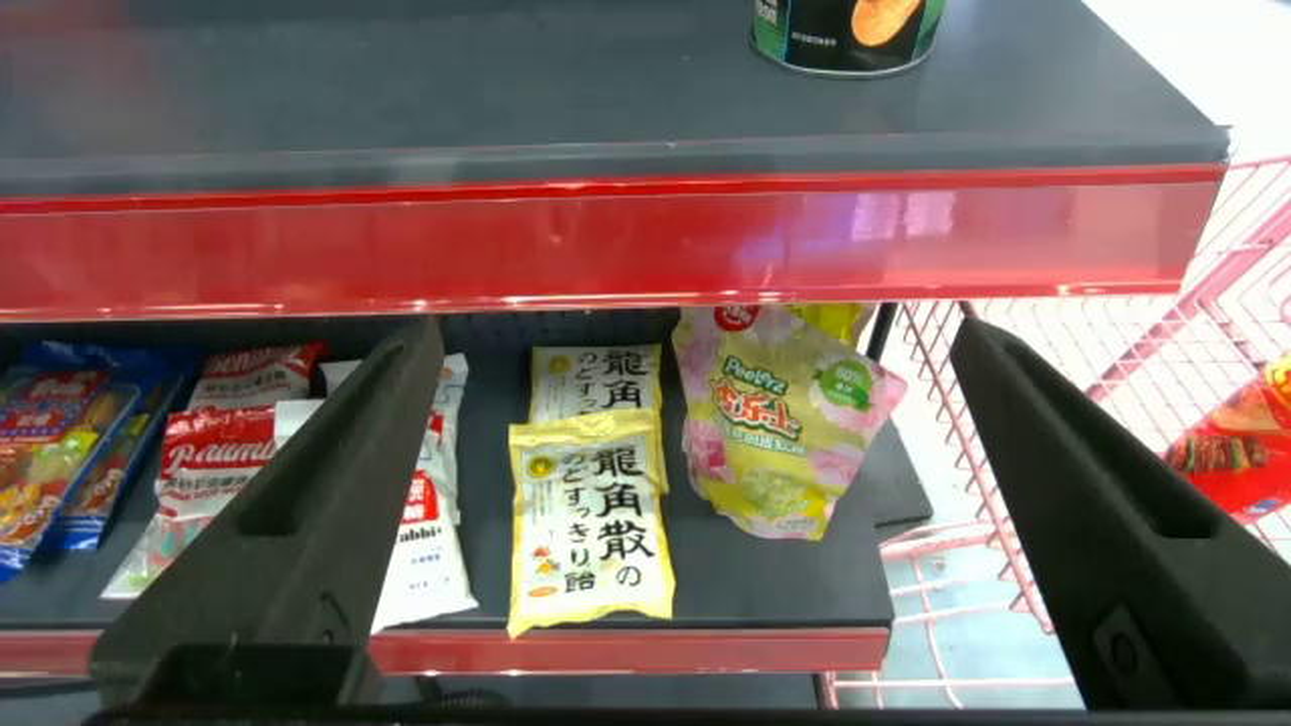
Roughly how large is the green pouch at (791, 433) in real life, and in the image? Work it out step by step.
Actual span: about 14.4 cm
Endpoints: (681, 370), (856, 471)
Span in pixels = sqrt((856 - 681)^2 + (471 - 370)^2) = 202 px
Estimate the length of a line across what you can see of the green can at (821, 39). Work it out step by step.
Actual span: about 6.2 cm
Endpoints: (753, 39), (932, 39)
Span in pixels = 932 - 753 = 179 px
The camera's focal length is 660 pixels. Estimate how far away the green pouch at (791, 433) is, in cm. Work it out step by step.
Distance from the camera = focal length * actual span / span in pixels = 660 * 14.4 / 202 = 47.0 cm
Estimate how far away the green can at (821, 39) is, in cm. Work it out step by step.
Distance from the camera = focal length * actual span / span in pixels = 660 * 6.2 / 179 = 22.9 cm
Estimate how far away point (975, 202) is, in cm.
20.2
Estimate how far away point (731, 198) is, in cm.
20.1
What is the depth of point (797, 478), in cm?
47.9
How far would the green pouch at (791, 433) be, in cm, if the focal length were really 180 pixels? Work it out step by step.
Distance from the camera = focal length * actual span / span in pixels = 180 * 14.4 / 202 = 12.8 cm
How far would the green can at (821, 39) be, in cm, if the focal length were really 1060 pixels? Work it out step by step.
Distance from the camera = focal length * actual span / span in pixels = 1060 * 6.2 / 179 = 36.7 cm
